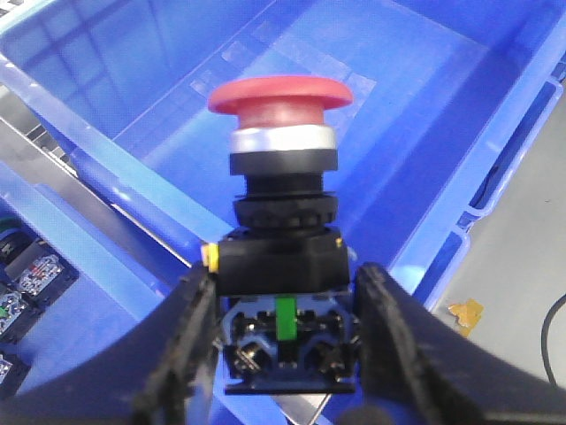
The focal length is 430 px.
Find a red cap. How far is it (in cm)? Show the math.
Pixel: (294, 99)
Endpoints: (208, 105), (352, 97)
Size in pixels = √((352 − 208)² + (105 − 97)²) = 144 px
Physical size ≈ 3.7 cm
Distance = focal length × physical size ÷ size in pixels = 430 × 3.7 ÷ 144 = 11.0 cm
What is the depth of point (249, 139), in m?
0.108
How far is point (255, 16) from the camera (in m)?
0.531
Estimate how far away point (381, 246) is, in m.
0.409
